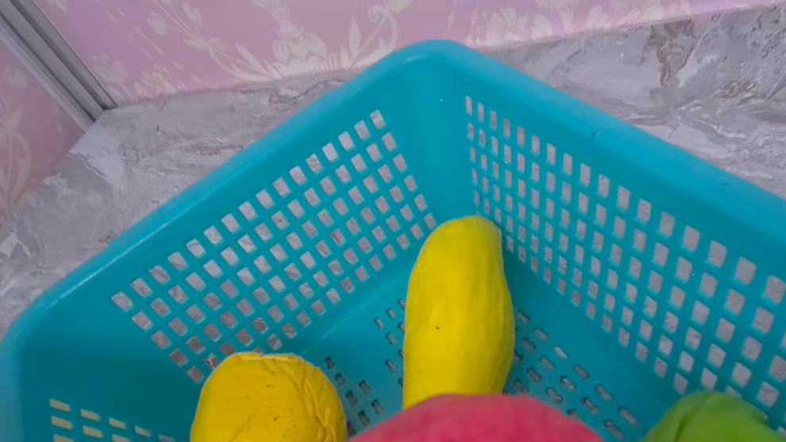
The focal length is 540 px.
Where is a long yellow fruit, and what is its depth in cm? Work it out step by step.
Position in the image: (458, 339)
Endpoints: (406, 311), (513, 311)
Size in the image = 513 - 406 = 107 px
True size ≈ 5.2 cm
Depth = focal length * true size / size in the image = 540 * 5.2 / 107 = 26.2 cm
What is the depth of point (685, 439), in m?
0.175
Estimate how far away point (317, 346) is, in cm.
32.6
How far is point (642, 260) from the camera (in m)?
0.220
